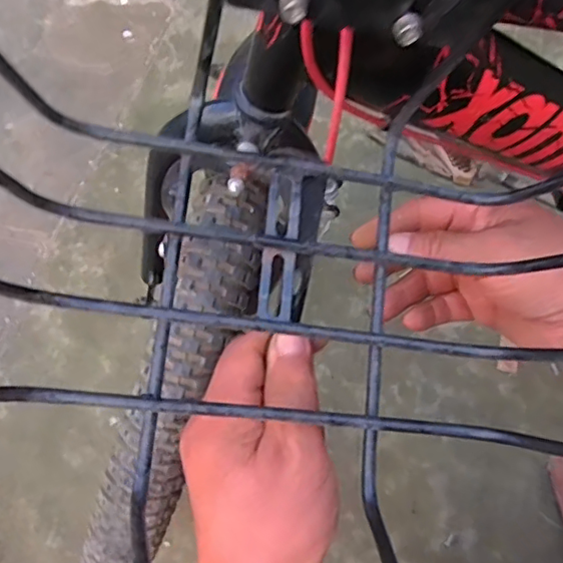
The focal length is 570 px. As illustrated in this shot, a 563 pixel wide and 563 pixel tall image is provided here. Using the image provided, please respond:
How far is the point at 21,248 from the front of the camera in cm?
93.4

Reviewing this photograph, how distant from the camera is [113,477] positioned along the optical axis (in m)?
0.37

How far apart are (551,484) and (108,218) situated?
0.69m

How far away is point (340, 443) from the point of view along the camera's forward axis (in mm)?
790

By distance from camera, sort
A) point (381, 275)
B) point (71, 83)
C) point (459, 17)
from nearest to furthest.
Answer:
point (459, 17), point (381, 275), point (71, 83)

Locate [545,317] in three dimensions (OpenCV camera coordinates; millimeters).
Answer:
(140, 19, 299)

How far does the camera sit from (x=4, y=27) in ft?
3.92

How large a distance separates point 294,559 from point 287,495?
0.03 m

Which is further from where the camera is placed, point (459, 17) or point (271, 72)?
point (271, 72)

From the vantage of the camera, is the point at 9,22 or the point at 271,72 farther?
the point at 9,22

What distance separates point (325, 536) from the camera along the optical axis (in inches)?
9.60

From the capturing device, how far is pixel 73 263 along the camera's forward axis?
3.044 feet

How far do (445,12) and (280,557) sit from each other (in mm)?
218

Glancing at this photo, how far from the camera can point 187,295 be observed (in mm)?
356

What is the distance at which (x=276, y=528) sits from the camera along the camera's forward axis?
232mm

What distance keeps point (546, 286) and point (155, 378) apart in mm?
203

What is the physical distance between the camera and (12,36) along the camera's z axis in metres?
1.19

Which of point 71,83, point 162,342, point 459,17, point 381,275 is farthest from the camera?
point 71,83

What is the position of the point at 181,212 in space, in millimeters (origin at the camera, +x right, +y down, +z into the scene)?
(-44, -30, 251)

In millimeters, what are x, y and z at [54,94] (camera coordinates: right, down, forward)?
(-446, -368, 1113)

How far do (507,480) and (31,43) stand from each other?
3.945 feet

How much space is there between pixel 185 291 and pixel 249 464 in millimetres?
146

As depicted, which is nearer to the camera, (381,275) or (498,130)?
(381,275)
